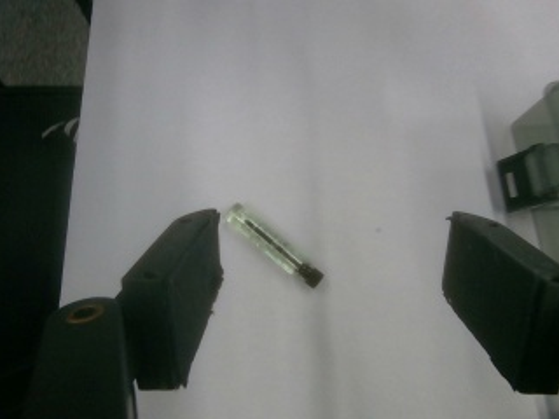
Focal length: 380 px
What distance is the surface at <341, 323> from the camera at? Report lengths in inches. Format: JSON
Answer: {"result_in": 6.6}
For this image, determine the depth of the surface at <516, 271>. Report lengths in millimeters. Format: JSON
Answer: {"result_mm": 69}
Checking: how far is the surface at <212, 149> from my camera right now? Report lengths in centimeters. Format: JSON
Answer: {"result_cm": 18.8}
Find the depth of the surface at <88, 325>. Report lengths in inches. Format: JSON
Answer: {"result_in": 2.5}
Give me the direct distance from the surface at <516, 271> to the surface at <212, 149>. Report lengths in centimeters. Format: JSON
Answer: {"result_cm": 14.7}
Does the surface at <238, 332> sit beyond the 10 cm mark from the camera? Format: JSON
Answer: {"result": true}
